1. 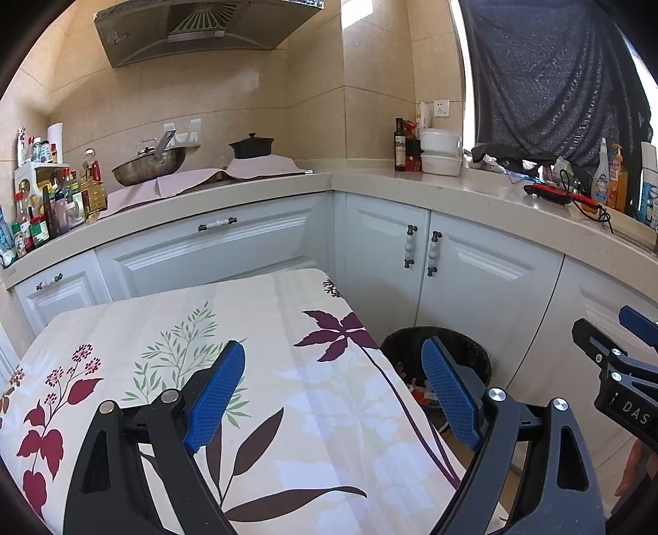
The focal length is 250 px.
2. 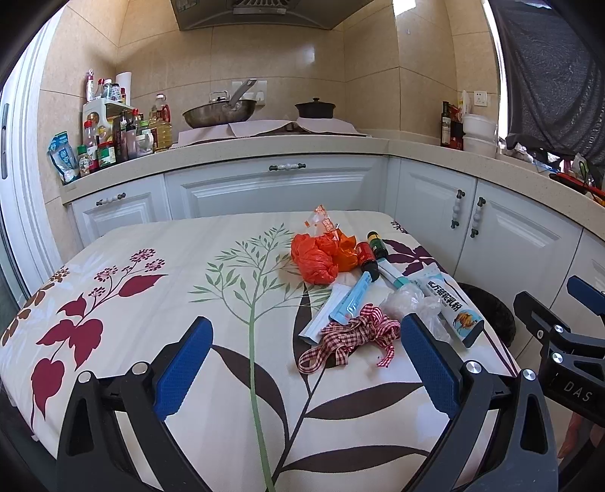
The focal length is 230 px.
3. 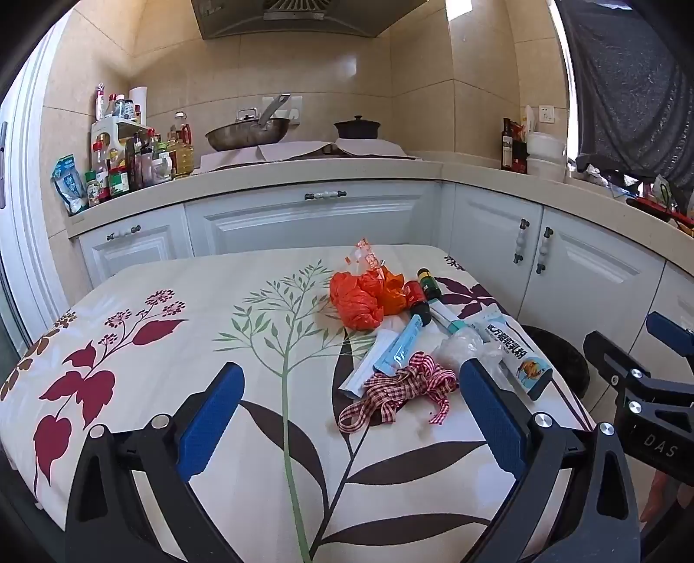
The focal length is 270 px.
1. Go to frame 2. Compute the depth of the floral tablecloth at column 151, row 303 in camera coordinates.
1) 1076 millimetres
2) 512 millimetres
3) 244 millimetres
3
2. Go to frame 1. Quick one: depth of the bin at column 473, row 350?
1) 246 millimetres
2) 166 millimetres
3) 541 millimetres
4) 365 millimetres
3
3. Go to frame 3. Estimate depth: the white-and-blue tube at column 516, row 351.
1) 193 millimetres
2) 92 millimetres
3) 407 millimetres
1
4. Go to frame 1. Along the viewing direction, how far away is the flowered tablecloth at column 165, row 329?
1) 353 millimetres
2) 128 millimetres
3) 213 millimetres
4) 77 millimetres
1
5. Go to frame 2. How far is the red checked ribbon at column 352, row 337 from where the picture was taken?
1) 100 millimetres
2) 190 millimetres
2
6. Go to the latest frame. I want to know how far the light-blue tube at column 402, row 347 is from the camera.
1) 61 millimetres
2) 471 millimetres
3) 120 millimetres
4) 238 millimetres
4
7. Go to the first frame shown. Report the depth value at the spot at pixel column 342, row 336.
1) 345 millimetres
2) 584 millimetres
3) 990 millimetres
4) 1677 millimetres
1
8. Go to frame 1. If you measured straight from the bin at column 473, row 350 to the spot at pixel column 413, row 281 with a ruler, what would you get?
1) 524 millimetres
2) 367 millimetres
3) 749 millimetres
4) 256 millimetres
4
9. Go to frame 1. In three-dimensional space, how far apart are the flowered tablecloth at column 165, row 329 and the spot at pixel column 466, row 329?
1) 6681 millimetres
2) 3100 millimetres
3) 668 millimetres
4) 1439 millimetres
3
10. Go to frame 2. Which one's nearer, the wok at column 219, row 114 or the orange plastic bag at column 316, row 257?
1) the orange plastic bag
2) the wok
1
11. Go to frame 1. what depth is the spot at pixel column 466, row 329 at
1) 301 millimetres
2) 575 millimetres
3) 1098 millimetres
2
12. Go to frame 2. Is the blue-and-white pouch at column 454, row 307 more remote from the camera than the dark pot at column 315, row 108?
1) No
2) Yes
1
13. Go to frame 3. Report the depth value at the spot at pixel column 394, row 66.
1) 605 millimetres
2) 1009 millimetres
2
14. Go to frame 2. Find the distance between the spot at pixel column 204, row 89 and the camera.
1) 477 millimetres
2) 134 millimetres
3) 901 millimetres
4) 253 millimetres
3
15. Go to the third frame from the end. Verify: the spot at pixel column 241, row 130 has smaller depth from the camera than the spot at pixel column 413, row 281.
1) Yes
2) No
2
